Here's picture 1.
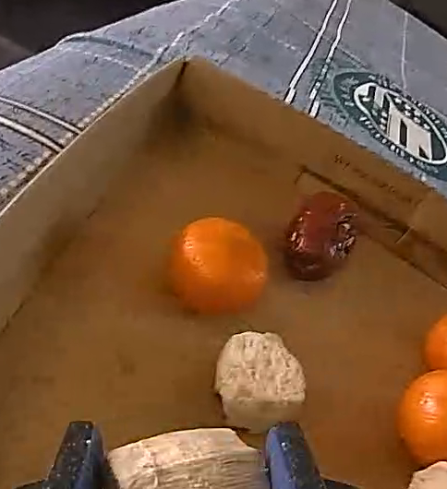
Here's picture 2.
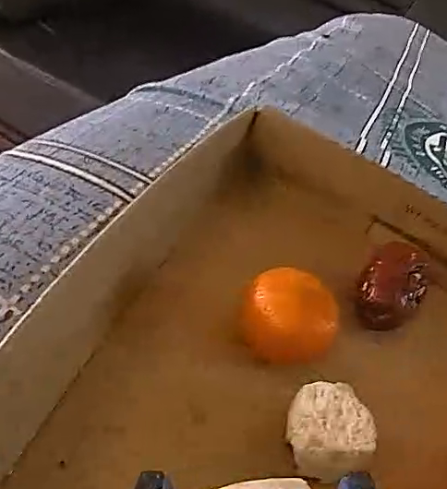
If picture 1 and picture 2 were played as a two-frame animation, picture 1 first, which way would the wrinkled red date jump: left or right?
right
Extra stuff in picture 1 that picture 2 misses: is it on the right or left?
right
